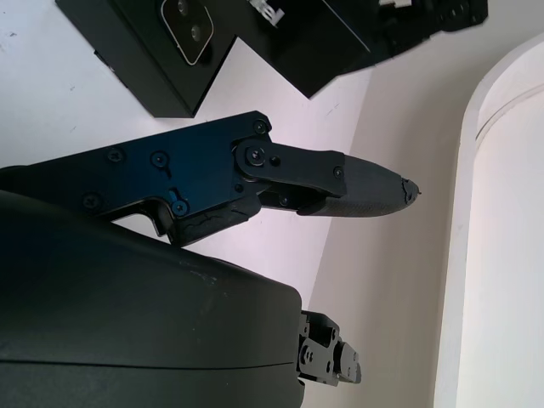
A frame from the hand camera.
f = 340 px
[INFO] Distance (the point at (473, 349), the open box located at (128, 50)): 74.3 cm
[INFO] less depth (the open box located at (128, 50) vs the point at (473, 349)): the open box located at (128, 50)
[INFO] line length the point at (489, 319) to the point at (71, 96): 76.2 cm
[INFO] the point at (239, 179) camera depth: 8.7 cm
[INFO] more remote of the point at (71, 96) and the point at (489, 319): the point at (489, 319)
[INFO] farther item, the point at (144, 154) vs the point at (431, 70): the point at (431, 70)
